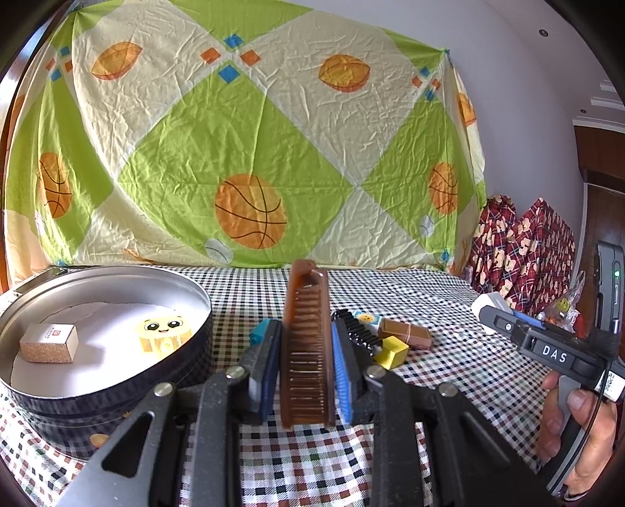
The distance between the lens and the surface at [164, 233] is 44.9 cm.
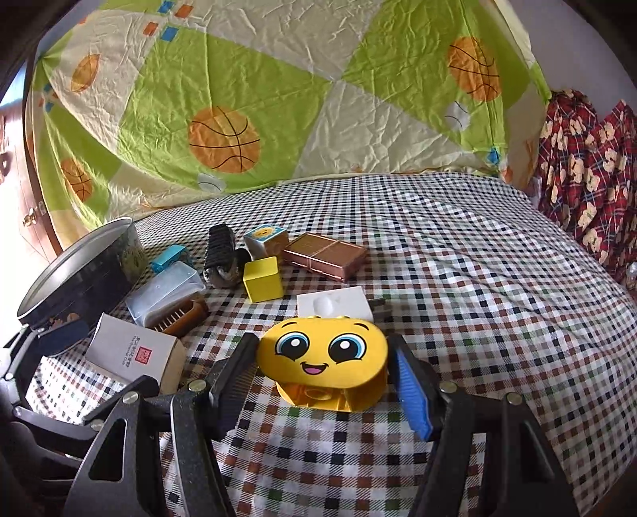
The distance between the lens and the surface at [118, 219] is 31.7 cm.
